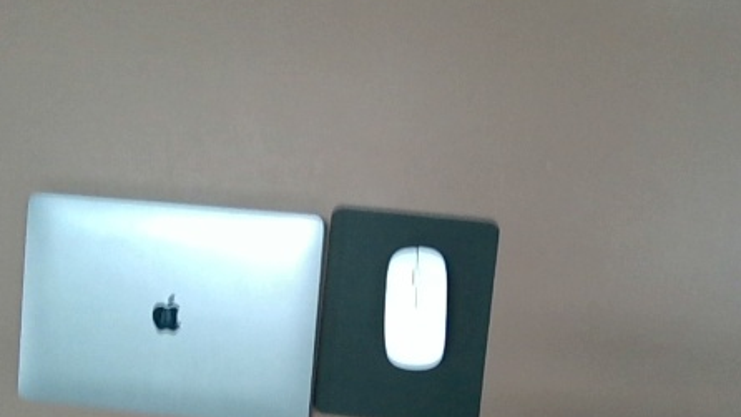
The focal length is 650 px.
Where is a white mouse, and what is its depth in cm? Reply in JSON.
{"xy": [414, 298], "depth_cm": 61.6}
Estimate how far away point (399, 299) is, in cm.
61.8
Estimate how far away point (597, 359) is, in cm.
62.2
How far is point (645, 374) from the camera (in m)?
0.619
